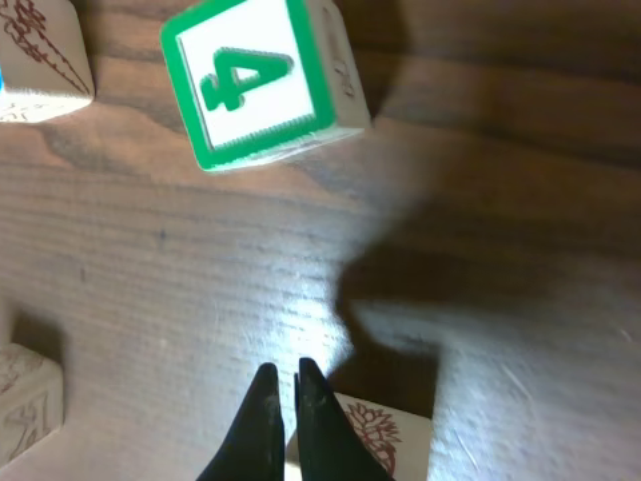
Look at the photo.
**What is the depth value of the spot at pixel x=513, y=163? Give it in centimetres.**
9.7

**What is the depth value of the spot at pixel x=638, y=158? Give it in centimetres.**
9.1

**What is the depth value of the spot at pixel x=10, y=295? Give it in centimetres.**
15.5

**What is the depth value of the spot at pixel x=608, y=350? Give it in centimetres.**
10.0

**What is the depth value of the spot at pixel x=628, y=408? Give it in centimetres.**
10.1

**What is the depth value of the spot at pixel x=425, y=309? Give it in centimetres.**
10.9

